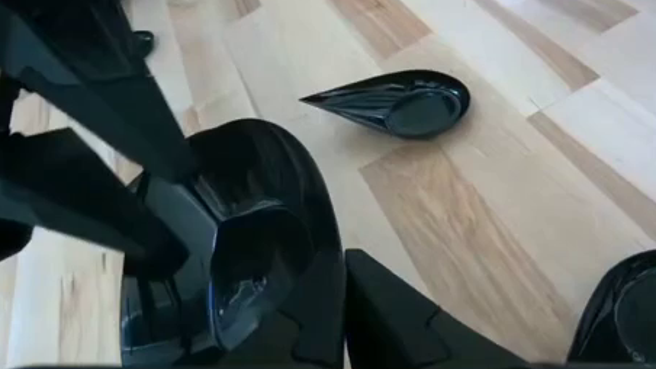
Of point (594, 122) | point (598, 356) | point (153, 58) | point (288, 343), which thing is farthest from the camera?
point (153, 58)

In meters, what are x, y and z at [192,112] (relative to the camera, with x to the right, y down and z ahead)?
(-0.112, -0.059, 0.381)

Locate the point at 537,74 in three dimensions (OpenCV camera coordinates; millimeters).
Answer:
(119, -62, 275)

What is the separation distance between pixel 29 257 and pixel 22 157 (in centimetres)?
23.5

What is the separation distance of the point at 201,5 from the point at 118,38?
0.372 metres

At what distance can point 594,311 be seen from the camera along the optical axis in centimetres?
19.1

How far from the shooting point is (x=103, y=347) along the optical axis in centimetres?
27.8

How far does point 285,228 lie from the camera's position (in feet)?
0.450

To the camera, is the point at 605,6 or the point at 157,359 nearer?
the point at 157,359

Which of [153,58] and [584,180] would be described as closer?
[584,180]

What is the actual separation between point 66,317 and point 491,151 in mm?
288

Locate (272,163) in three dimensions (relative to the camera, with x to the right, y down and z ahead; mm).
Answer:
(-18, -7, 148)

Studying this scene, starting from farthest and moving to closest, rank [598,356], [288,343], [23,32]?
1. [598,356]
2. [23,32]
3. [288,343]

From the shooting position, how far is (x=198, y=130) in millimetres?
365

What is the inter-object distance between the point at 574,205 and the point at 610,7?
13.6cm

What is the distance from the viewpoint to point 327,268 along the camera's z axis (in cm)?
9.3

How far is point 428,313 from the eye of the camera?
0.241 feet

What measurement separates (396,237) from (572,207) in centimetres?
8.3

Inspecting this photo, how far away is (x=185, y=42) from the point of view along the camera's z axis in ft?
1.475

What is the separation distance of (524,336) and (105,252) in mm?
272

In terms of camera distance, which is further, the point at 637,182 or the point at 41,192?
the point at 637,182

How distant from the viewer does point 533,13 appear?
302 millimetres

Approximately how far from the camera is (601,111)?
24.6 centimetres
